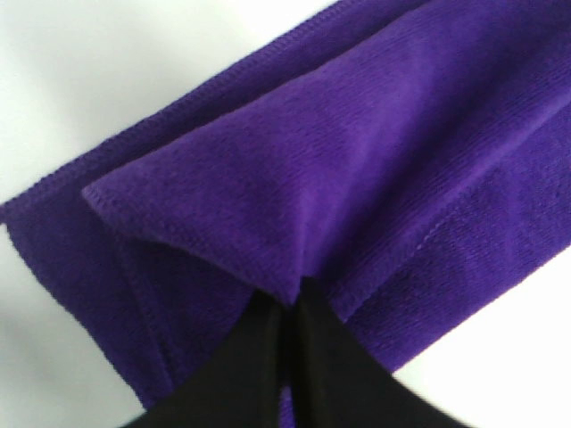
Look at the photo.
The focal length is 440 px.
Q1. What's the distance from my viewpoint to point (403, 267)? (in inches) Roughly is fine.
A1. 6 in from the camera.

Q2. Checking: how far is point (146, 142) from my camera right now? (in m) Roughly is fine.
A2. Point (146, 142) sits about 0.16 m away.

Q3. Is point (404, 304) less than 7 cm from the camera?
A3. no

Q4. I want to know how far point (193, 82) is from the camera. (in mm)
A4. Estimated at 162 mm.

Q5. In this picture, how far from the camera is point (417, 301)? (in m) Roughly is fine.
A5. It's roughly 0.16 m from the lens.

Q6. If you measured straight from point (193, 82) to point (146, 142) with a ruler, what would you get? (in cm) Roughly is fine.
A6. I get 3 cm.

